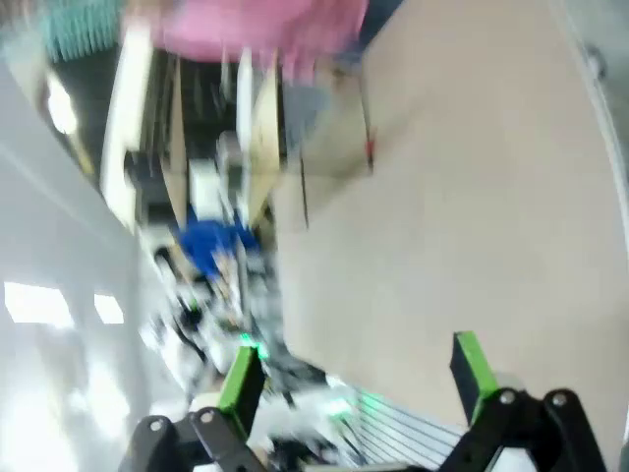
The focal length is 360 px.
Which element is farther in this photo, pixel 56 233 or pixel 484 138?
pixel 56 233

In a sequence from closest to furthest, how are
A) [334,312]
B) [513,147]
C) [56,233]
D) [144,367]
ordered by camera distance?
1. [513,147]
2. [334,312]
3. [56,233]
4. [144,367]

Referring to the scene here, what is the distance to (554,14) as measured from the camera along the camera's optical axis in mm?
217

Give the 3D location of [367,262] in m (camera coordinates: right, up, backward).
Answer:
(0.108, -0.030, -0.636)

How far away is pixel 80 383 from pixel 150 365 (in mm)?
2282

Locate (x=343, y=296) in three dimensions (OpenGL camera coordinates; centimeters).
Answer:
(7.6, -10.7, -74.2)

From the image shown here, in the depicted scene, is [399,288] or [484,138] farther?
[399,288]

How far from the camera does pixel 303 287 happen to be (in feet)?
3.39

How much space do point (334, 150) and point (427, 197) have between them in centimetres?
34.3

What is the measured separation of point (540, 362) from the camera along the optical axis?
0.900 feet

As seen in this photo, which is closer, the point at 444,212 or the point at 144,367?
the point at 444,212

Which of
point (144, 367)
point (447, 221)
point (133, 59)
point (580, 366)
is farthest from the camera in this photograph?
point (144, 367)

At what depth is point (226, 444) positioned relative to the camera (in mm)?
79

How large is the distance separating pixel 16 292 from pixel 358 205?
276.9 cm

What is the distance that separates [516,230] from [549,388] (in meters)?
0.16

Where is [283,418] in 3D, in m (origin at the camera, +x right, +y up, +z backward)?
(-0.070, -0.515, -0.980)

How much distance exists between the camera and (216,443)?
79 mm

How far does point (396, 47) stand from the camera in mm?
493

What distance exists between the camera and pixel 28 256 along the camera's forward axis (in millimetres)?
2319

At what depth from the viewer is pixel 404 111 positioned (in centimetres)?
49.3

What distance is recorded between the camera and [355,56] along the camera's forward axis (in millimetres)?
636

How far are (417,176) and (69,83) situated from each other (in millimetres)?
5606

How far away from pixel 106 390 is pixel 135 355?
1617 millimetres
